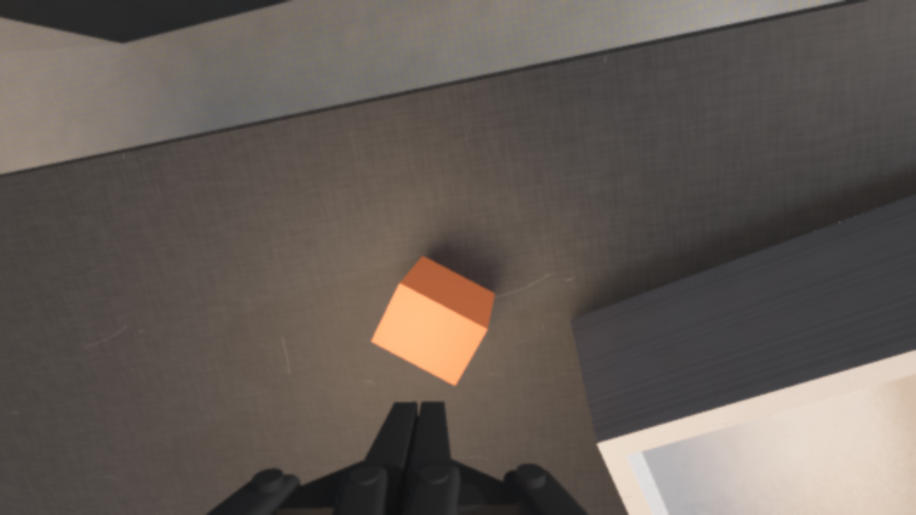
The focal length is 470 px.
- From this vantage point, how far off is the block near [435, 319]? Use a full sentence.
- The photo places the block near [435, 319] at a depth of 17.6 centimetres.
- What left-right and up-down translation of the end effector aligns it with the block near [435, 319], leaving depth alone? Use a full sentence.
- The end effector points straight at the block near [435, 319] after shifting 0.1 centimetres right and 1.3 centimetres up.
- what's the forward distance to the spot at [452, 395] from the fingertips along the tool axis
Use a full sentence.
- For the fingertips to be even with the spot at [452, 395], the arm must advance 11.6 centimetres.
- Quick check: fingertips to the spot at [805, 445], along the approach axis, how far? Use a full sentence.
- The fingertips would come level with the spot at [805, 445] after a forward move of 9.2 centimetres.
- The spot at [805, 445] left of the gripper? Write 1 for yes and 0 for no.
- 0
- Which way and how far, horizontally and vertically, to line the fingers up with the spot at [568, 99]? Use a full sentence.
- You point straight at the spot at [568, 99] after moving 5.3 centimetres right and 9.8 centimetres up.
